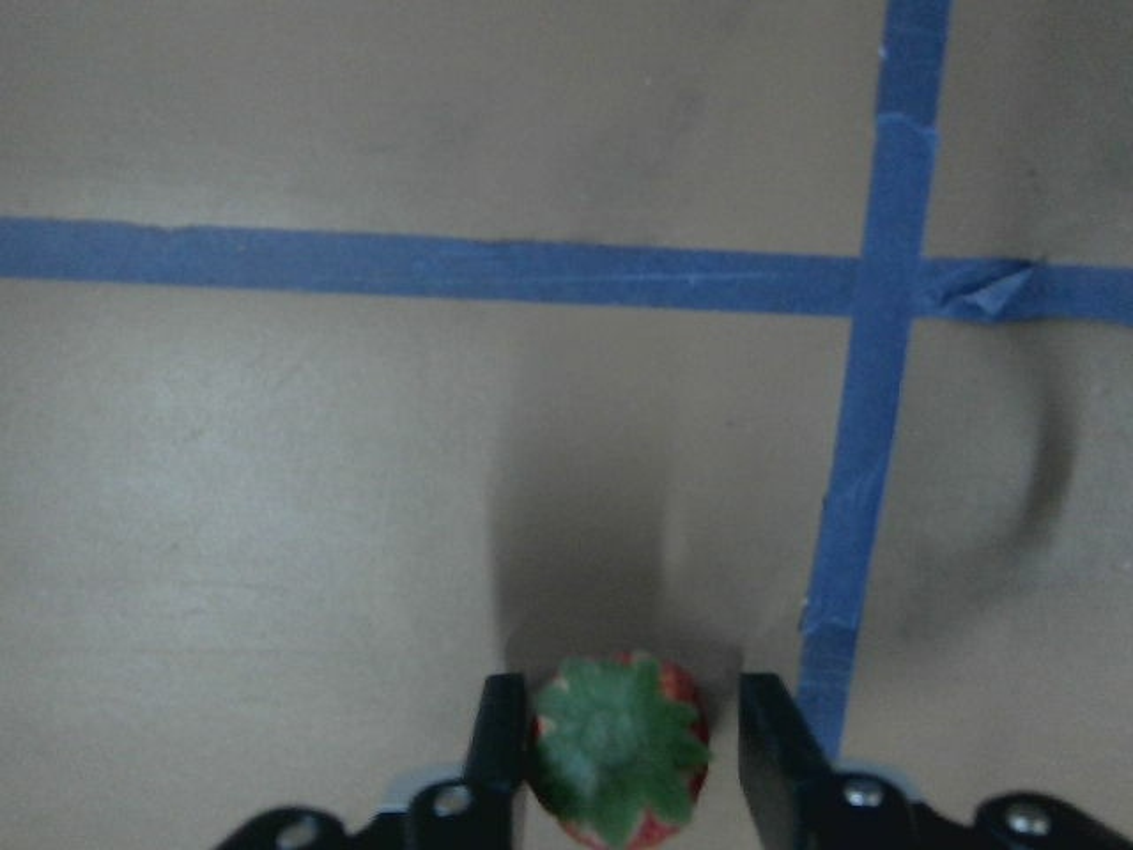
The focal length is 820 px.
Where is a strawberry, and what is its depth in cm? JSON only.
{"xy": [620, 730], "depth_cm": 14.0}
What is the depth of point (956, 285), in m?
0.137
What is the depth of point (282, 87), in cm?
12.9
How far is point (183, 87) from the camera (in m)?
0.129
